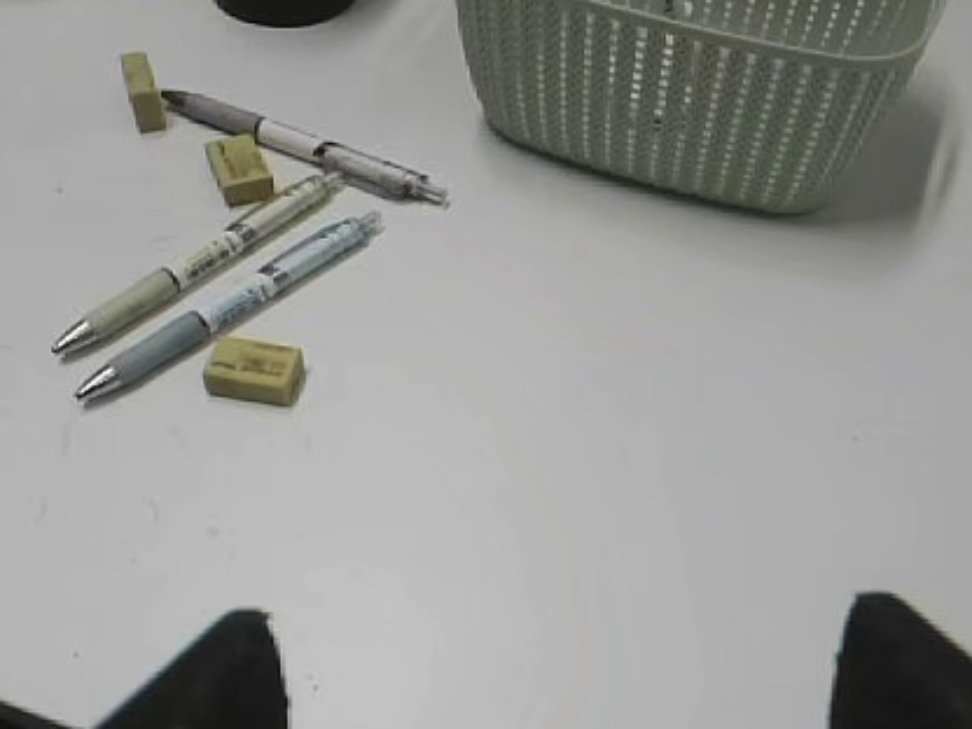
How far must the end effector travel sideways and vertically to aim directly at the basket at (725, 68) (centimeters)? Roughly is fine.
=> right by 7, then up by 2
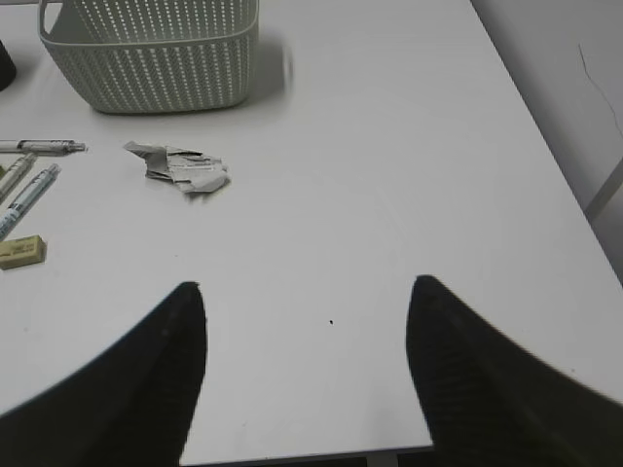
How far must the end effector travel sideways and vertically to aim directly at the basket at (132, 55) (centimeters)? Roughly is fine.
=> left by 15, then up by 2
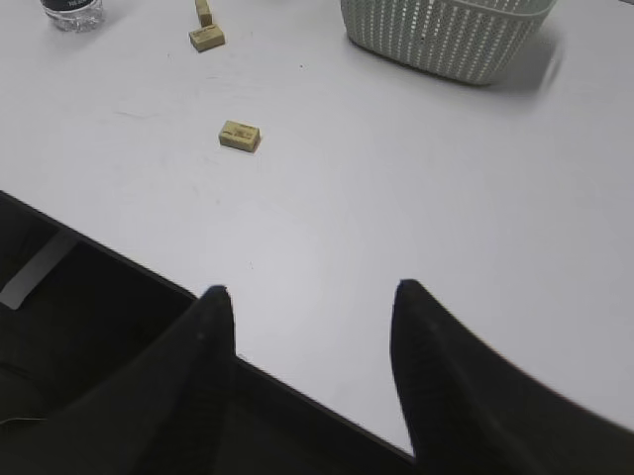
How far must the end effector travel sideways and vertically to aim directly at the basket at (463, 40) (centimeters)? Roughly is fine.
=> right by 14, then up by 4
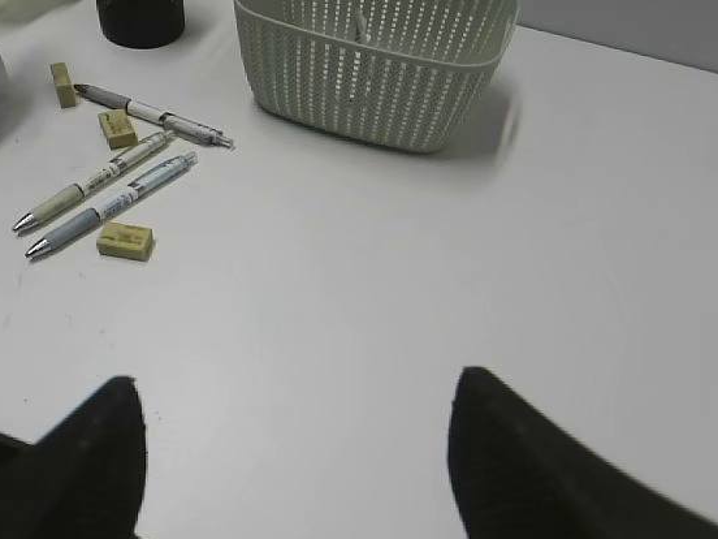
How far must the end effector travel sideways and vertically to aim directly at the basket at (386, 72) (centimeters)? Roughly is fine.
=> right by 7, then up by 2
